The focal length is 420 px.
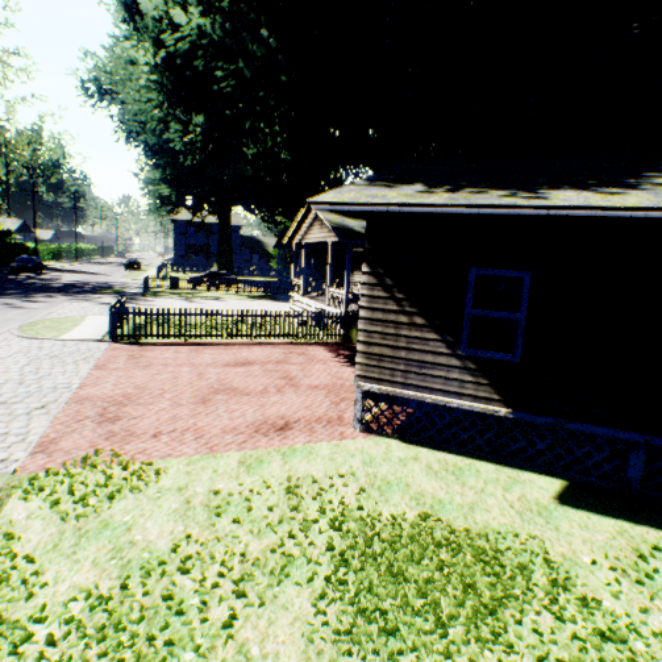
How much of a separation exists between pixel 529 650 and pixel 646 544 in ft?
9.64

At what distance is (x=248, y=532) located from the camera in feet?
18.0

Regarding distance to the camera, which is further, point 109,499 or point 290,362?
point 290,362

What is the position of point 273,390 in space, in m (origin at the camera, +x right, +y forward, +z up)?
(-1.48, 11.30, -1.58)

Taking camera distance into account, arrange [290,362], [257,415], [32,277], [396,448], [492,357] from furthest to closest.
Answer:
[32,277]
[290,362]
[257,415]
[396,448]
[492,357]

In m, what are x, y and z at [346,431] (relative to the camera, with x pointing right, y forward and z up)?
(0.37, 8.84, -2.11)

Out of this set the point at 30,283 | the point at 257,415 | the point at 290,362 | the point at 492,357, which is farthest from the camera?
the point at 30,283

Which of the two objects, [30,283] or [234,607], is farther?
[30,283]

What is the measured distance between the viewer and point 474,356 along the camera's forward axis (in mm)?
7593

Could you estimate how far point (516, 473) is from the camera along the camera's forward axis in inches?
289

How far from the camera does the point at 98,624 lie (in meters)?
4.02

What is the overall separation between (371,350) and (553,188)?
170 inches

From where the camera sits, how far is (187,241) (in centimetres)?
6783

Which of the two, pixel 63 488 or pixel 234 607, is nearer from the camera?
pixel 234 607

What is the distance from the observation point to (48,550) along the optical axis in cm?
507

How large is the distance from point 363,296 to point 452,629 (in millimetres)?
5654

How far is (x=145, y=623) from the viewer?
4133mm

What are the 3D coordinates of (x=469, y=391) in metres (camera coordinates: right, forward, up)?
(2.61, 7.71, -1.14)

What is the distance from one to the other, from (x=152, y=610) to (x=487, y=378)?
5959mm

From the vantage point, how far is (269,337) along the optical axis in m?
17.8

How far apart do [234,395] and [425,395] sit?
5.03 m

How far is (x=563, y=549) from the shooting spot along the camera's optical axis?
5346mm

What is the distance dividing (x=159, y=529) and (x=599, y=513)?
20.6ft
